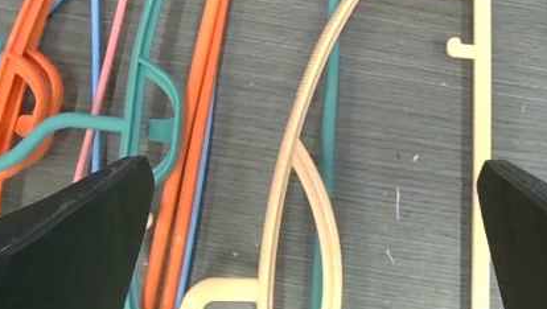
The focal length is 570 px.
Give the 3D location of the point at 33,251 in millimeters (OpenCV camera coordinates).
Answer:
(-38, 15, 96)

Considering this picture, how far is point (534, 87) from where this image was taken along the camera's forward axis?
0.287m

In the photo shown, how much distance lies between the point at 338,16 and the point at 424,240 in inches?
4.74

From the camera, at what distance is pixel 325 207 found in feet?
0.876

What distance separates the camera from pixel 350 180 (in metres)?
0.291

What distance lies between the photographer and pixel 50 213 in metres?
0.107

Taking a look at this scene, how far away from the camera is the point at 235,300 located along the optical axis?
26.4cm

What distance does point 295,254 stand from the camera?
291mm

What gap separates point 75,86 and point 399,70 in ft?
0.555

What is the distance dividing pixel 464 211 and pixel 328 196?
70 millimetres

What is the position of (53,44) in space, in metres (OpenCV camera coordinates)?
(-0.115, -0.059, 0.307)

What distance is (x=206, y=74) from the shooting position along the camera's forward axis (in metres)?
0.290

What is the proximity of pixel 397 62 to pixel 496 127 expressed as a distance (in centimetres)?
6.1

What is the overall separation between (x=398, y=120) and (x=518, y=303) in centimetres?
17.8

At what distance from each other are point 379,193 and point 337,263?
0.045 metres

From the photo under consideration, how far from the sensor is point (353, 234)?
0.947 feet

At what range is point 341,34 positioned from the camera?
0.296 meters

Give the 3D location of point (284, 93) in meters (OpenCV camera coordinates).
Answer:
(0.006, -0.032, 0.297)

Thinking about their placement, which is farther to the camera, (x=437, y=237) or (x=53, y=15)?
(x=53, y=15)

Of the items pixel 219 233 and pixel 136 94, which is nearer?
pixel 136 94

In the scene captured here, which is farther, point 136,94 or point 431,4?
point 431,4
